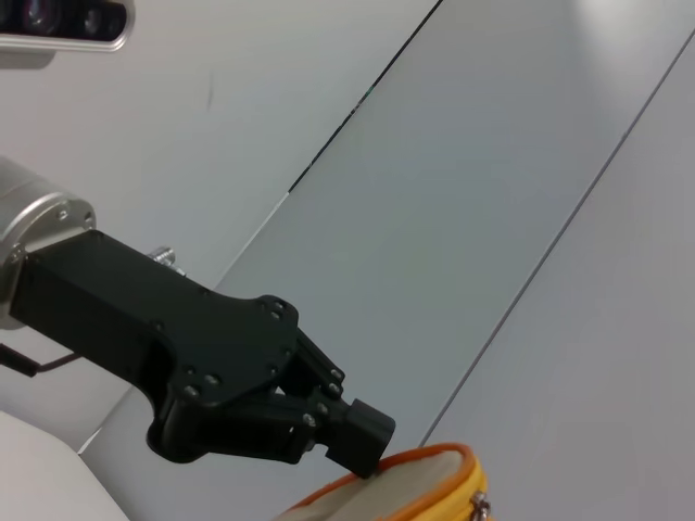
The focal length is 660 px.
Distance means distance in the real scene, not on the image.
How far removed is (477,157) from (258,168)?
28.4cm

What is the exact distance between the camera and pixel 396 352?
0.655 meters

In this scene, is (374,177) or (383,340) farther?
(374,177)

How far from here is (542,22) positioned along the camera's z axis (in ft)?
2.696

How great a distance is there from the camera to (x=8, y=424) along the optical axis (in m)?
0.684

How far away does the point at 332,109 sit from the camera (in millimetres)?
900

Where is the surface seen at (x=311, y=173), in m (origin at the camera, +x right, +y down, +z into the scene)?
(-0.059, -0.121, 0.890)

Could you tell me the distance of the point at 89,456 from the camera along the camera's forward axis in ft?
2.616

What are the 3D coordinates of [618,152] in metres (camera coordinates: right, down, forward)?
(0.262, -0.109, 0.659)

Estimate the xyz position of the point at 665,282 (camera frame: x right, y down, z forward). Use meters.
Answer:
(0.261, 0.018, 0.559)

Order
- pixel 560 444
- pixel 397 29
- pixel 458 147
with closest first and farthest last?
pixel 560 444 < pixel 458 147 < pixel 397 29

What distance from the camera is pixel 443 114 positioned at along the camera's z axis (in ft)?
2.690

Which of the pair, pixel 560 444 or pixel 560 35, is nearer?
pixel 560 444

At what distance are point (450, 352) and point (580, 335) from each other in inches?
4.69

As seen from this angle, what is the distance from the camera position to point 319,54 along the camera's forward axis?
862 mm

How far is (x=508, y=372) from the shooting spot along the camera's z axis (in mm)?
584

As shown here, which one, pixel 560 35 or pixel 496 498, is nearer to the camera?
pixel 496 498

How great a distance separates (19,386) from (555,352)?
22.76 inches

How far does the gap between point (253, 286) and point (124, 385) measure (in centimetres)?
20.3

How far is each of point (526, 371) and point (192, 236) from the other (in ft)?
1.467

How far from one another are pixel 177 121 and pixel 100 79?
0.315ft

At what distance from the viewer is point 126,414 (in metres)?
0.805

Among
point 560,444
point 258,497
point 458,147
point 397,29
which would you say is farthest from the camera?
point 397,29
